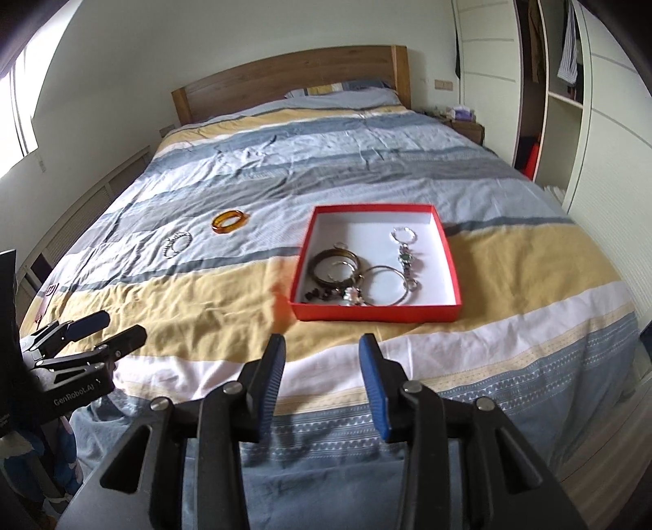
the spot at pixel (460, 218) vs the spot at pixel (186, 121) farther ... the spot at pixel (186, 121)
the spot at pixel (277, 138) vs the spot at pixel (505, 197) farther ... the spot at pixel (277, 138)
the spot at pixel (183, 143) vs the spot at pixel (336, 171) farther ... the spot at pixel (183, 143)
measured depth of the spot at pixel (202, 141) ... 124 centimeters
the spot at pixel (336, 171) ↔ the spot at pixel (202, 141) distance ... 113 centimeters
